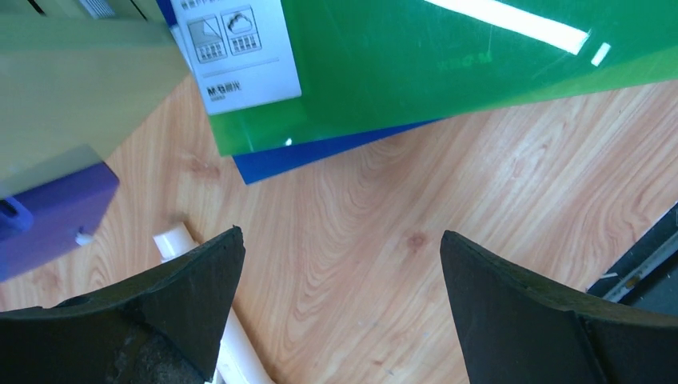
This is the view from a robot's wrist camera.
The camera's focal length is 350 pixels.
(1) Which way is the green folder @ (408, 62) from the fingertips, left or right, and how far? [centimetres] Positive means right.
Solution: 3.1
(2) Which way is the white tube @ (238, 356) from the fingertips, left or right, and how far? [centimetres] Count right as positive.
Solution: -9.4
(3) distance from camera to the white tube @ (238, 356)? [centimetres]
Solution: 30.7
